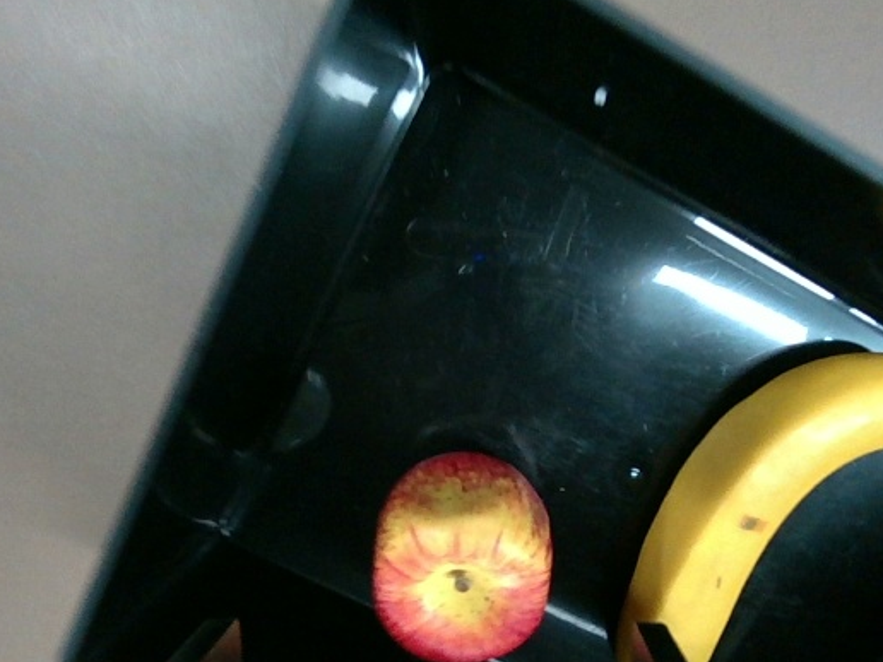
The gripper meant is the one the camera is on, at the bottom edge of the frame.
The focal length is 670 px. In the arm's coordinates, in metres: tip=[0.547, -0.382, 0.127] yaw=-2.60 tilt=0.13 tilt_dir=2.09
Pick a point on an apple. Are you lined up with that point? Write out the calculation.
Apple: at (462, 551)
Going straight down, the gripper lands at: (447, 553)
Offset right in the image ~ 0.005 m
Offset up in the image ~ 0.001 m
Image right, in the arm's axes = (cos(yaw), sin(yaw)) = (cos(-2.60), sin(-2.60)) = (-0.857, -0.516)
Image up, in the arm's axes = (-sin(yaw), cos(yaw)) = (0.516, -0.857)
Move = offset right * image right + offset up * image up = 0.005 * (-0.857, -0.516) + 0.001 * (0.516, -0.857) = (-0.004, -0.003) m
Target = tip + move = (0.547, -0.382) + (-0.004, -0.003) = (0.543, -0.385) m
Distance to move = sqrt((-0.004)**2 + (-0.003)**2) = 0.005 m
Lined up (within 0.02 m)? 0.005 < 0.02, so yes
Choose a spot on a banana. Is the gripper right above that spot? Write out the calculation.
Banana: at (839, 409)
Going straight down, the gripper lands at: (447, 553)
Offset right in the image ~ 0.144 m
Offset up in the image ~ 0.040 m
Image right, in the arm's axes = (cos(yaw), sin(yaw)) = (cos(-2.60), sin(-2.60)) = (-0.857, -0.516)
Image up, in the arm's axes = (-sin(yaw), cos(yaw)) = (0.516, -0.857)
Move = offset right * image right + offset up * image up = 0.144 * (-0.857, -0.516) + 0.040 * (0.516, -0.857) = (-0.103, -0.109) m
Target = tip + move = (0.547, -0.382) + (-0.103, -0.109) = (0.444, -0.491) m
Distance to move = sqrt((-0.103)**2 + (-0.109)**2) = 0.150 m
Lined up (within 0.02 m)? 0.150 >= 0.02, so no
